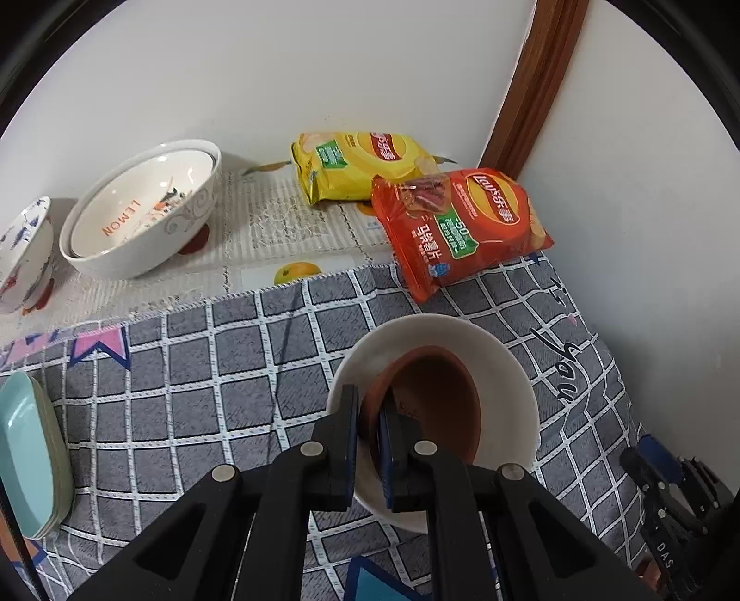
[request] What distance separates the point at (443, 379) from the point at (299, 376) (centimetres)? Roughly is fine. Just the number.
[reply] 10
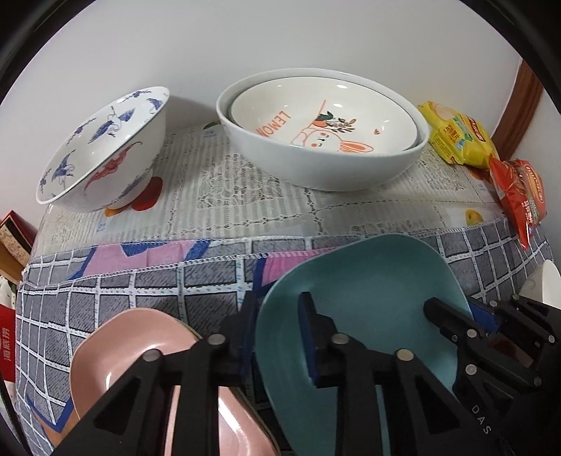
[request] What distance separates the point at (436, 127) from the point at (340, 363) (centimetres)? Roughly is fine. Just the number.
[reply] 32
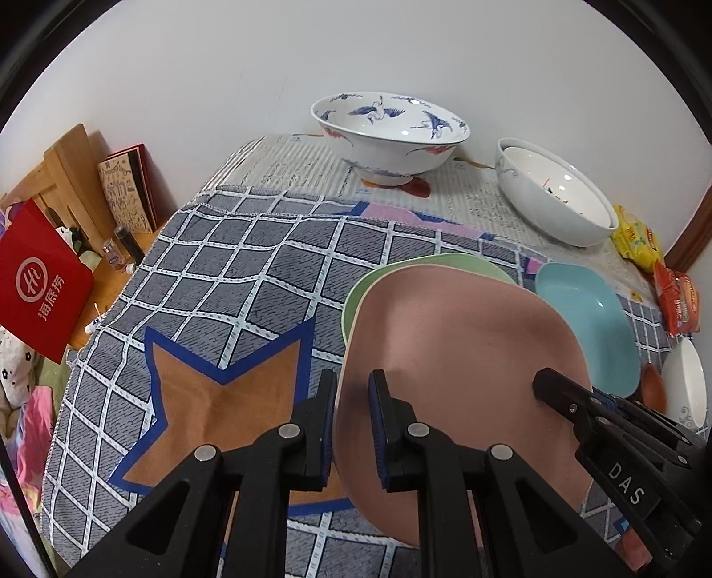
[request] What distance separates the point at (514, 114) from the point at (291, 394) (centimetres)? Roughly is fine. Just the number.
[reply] 46
